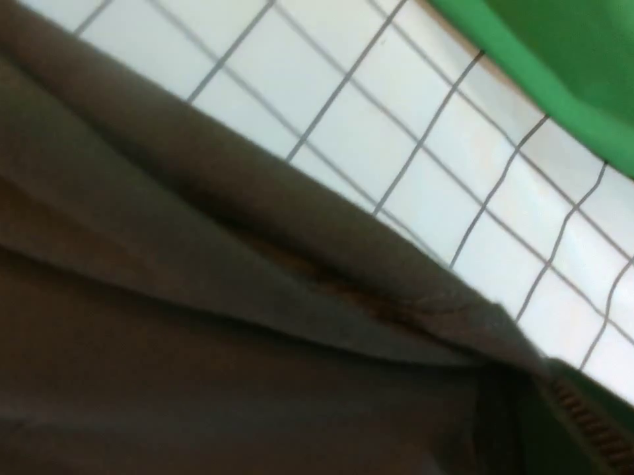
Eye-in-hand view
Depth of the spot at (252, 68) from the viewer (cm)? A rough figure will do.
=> 27 cm
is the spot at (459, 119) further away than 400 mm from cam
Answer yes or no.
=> no
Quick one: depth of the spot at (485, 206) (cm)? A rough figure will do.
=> 31 cm
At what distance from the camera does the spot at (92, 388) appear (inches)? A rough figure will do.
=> 8 in
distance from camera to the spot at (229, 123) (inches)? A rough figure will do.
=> 10 in
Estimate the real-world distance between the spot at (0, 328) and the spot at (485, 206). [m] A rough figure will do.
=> 0.23 m
